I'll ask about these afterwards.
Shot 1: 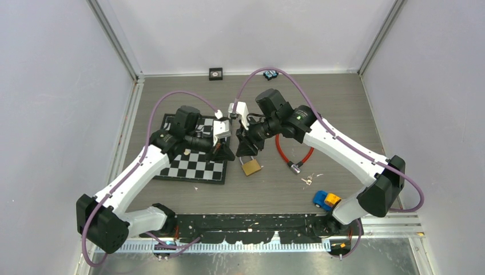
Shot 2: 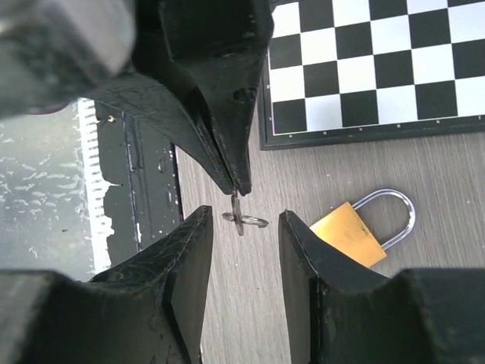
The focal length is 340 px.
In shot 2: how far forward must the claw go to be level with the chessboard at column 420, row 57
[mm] 216 mm
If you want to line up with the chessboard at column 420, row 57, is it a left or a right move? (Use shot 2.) right
